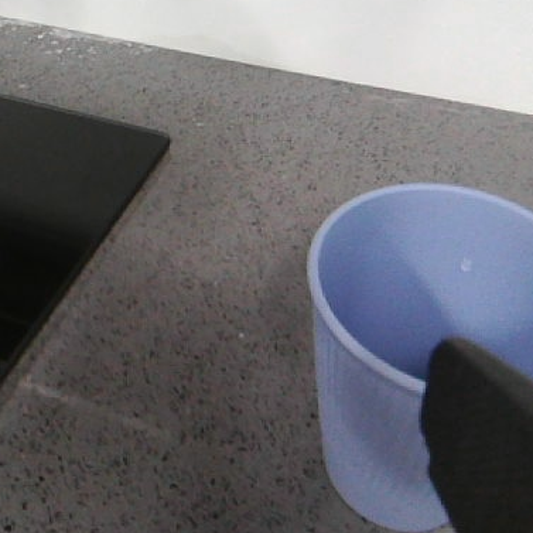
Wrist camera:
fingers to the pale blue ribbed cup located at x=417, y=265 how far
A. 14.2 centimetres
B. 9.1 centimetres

A

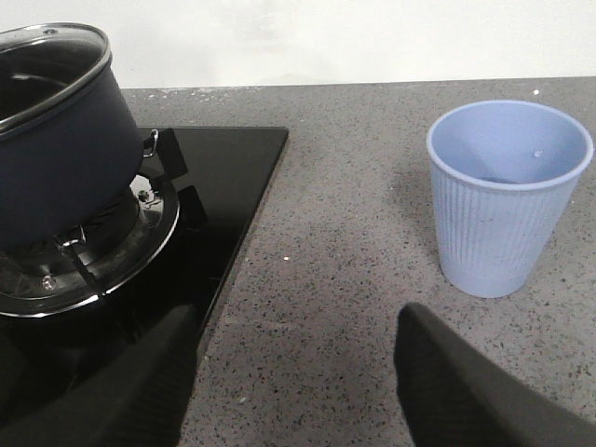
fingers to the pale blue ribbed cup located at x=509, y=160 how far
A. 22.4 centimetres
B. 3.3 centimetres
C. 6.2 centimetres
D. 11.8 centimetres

A

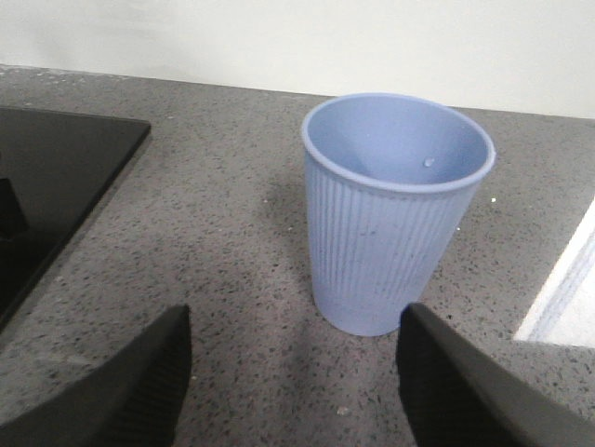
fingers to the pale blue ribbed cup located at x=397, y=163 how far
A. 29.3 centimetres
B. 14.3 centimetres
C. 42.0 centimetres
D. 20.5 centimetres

B

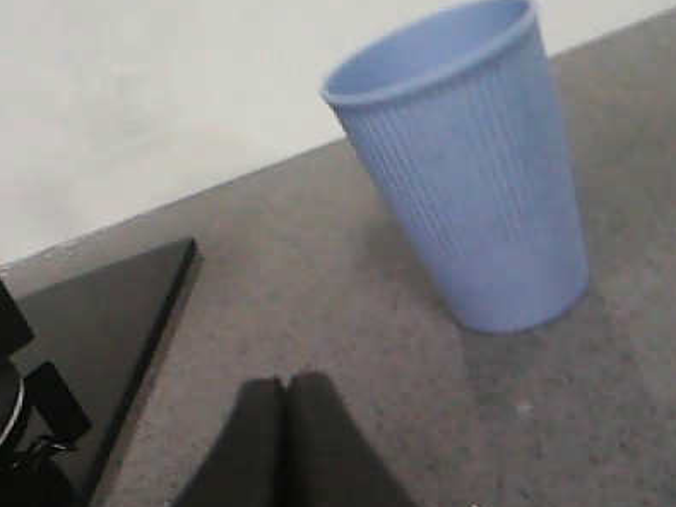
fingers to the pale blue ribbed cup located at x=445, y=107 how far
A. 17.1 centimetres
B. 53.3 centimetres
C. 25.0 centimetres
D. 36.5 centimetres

A

